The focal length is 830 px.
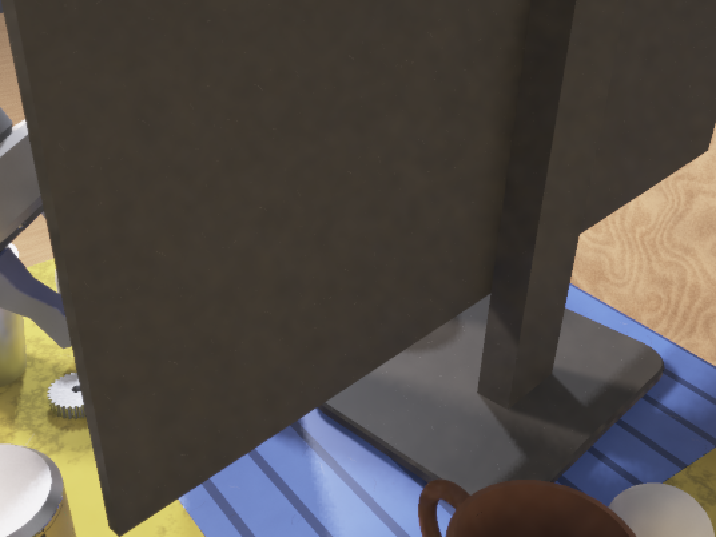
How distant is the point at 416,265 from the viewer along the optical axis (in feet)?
1.46

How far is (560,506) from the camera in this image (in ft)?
1.29

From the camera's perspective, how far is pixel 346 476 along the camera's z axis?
50.7 cm

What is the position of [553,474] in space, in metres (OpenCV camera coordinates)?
(0.119, 0.126, 0.501)

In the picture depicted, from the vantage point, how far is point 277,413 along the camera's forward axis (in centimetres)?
40.2

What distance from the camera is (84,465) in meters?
0.51

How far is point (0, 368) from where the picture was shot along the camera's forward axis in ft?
1.84

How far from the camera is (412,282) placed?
0.45 m

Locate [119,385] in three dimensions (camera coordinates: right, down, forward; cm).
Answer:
(-9.3, 4.5, 31.8)

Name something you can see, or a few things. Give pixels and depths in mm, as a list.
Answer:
- monitor (357, 163): 376 mm
- ball (668, 533): 413 mm

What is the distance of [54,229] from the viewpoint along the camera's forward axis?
0.27 metres
